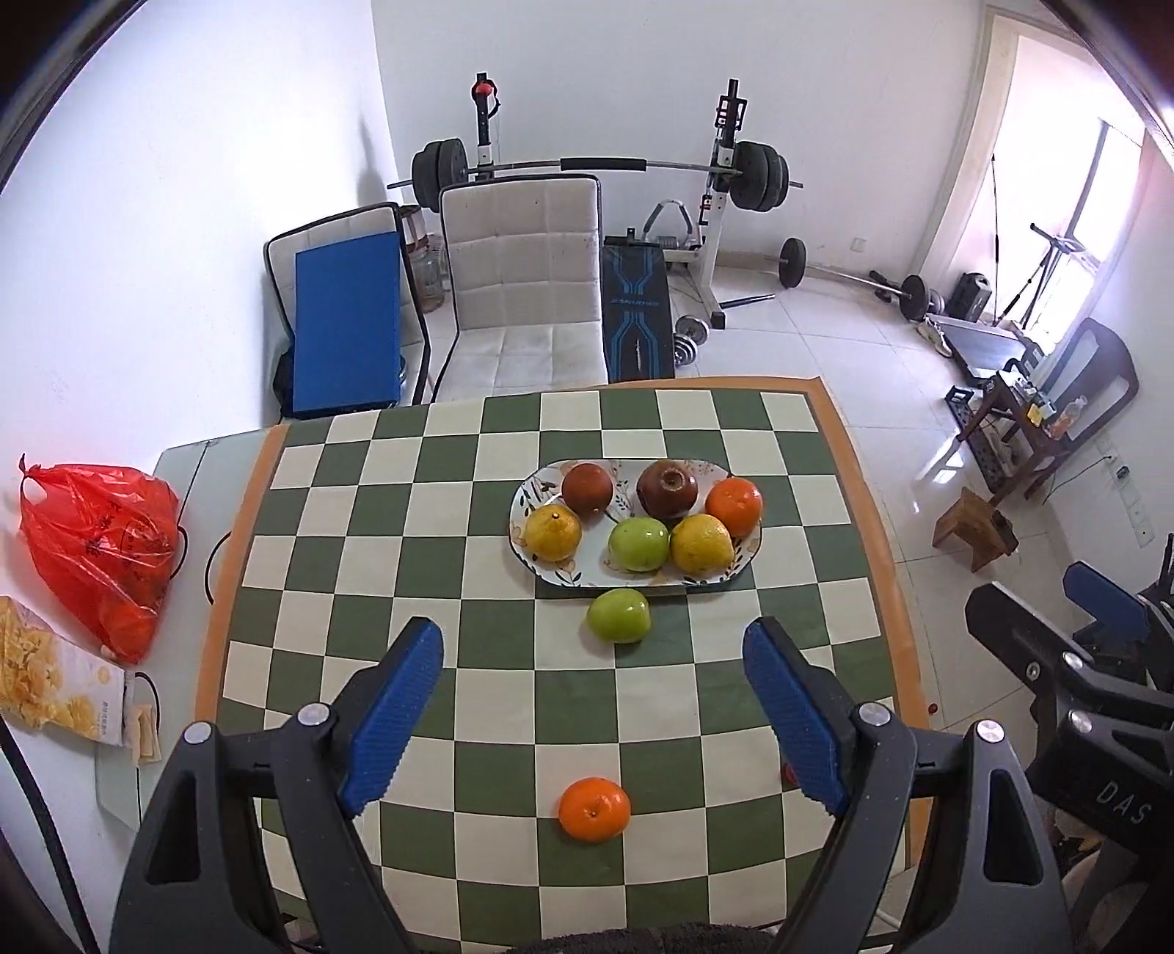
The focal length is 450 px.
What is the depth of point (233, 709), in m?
0.362
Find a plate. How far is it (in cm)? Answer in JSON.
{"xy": [594, 555], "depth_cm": 47.5}
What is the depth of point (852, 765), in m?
0.064
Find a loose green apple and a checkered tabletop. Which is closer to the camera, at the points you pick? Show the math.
Loose green apple: at (618, 615), depth: about 40.5 cm
Checkered tabletop: at (353, 588), depth: about 45.6 cm
Depths: 40.5 < 45.6
Answer: loose green apple
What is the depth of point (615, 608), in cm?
40.7
